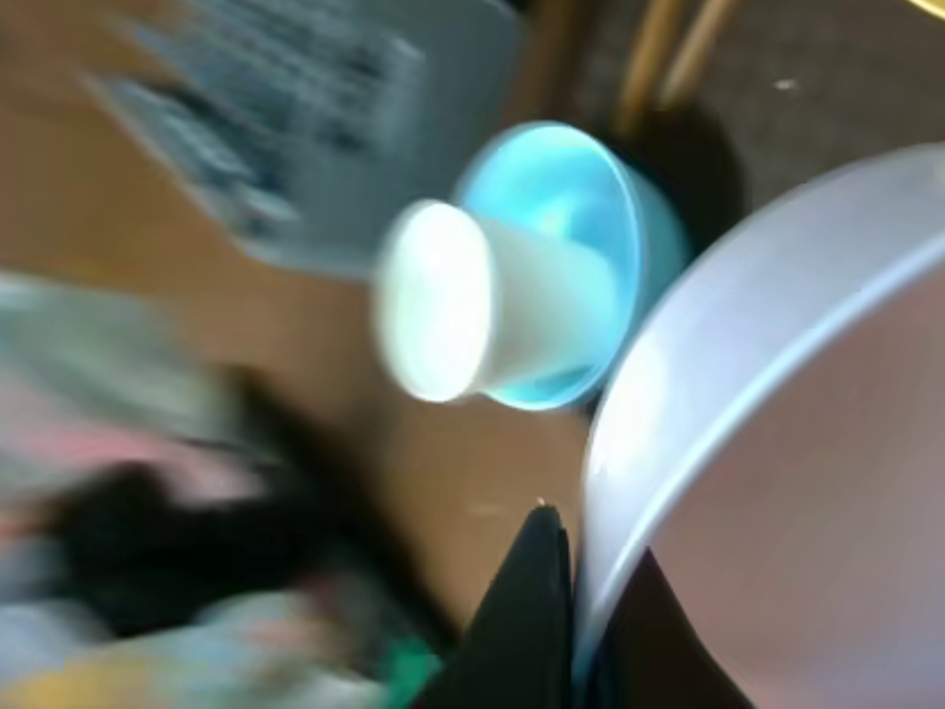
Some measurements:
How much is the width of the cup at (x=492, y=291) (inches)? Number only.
4

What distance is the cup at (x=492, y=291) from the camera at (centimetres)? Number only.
26

